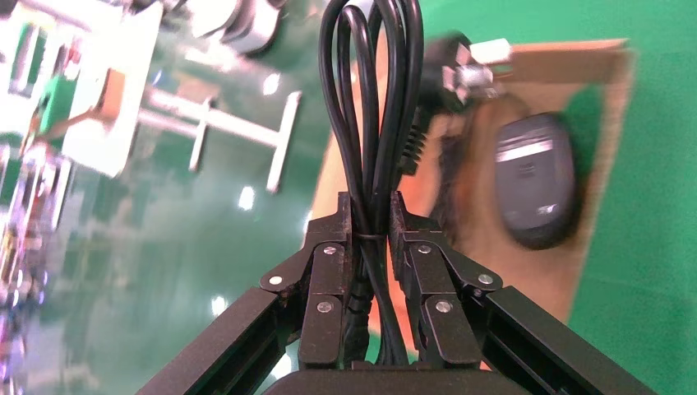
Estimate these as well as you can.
The span of the small black oval mouse along its longest direction is 0.09m.
The picture puts the small black oval mouse at a depth of 0.23m.
